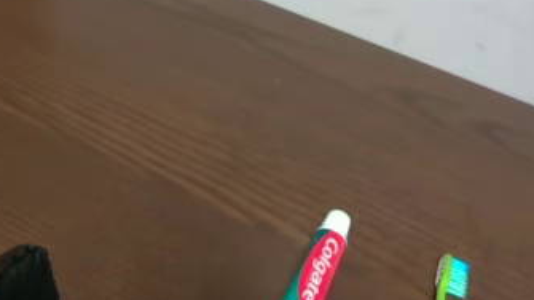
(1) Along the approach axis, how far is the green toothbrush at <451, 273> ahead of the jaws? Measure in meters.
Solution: 0.173
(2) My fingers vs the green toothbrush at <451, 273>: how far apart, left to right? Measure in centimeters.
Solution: 10.6 to the right
